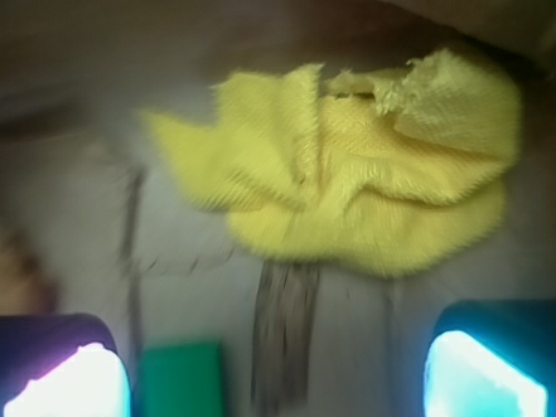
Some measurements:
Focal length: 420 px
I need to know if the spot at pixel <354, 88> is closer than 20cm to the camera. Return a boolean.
true

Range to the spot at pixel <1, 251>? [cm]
14.5

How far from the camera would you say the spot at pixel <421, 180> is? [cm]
13.6

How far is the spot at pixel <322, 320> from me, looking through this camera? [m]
0.168

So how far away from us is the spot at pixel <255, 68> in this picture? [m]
0.156

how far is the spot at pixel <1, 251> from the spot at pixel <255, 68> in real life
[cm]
11.7

